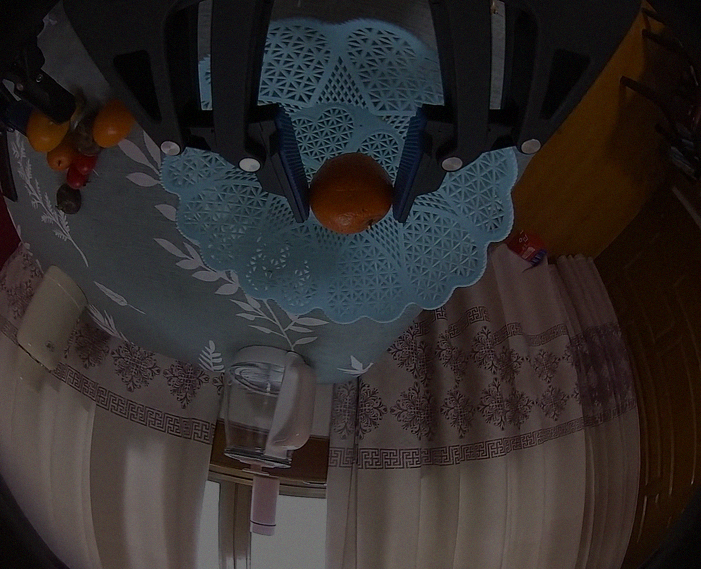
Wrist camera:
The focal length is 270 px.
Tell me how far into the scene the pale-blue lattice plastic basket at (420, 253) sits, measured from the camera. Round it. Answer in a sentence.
Measured from the camera, the pale-blue lattice plastic basket at (420, 253) is 8 inches away.

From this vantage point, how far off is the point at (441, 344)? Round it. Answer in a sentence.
The distance between the lens and the point at (441, 344) is 27 inches.

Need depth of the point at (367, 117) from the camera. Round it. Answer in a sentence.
Measured from the camera, the point at (367, 117) is 6 inches away.

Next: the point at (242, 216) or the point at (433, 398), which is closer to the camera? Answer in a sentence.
Between the point at (242, 216) and the point at (433, 398), the one closer to the camera is the point at (242, 216).

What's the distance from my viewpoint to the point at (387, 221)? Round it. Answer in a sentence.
The camera sees the point at (387, 221) at a depth of 8 inches.

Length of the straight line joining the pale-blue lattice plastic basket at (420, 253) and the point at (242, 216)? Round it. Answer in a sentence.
The distance separating the pale-blue lattice plastic basket at (420, 253) and the point at (242, 216) is roughly 6 inches.

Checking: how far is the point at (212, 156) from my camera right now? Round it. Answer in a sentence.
The z-distance from the camera to the point at (212, 156) is 6 inches.

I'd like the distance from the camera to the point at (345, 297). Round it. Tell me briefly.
The point at (345, 297) sits 9 inches from the camera.

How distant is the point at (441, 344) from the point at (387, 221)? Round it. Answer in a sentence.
A string stretched from the point at (387, 221) to the point at (441, 344) would measure 23 inches.

